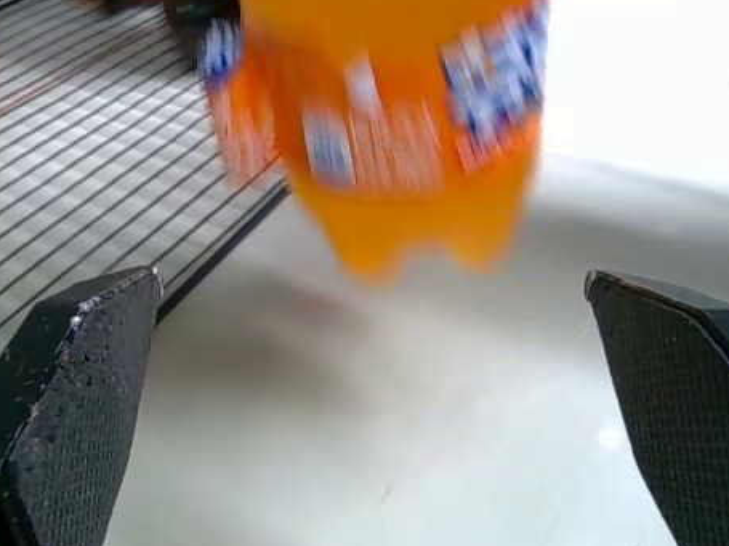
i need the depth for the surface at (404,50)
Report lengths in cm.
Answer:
Around 11.0 cm
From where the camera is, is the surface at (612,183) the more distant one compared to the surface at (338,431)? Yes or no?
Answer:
Yes
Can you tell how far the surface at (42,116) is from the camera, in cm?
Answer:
Around 28.3 cm
